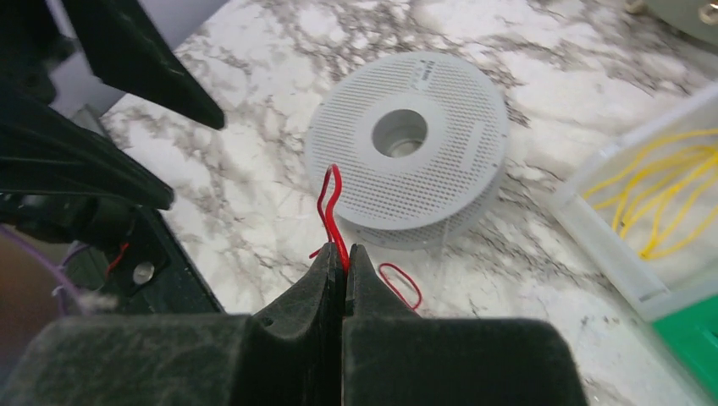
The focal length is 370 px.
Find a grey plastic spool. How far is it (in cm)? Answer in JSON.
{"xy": [410, 123], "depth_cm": 38.9}
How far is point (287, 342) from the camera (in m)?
0.044
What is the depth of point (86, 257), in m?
0.498
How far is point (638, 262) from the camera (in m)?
0.277
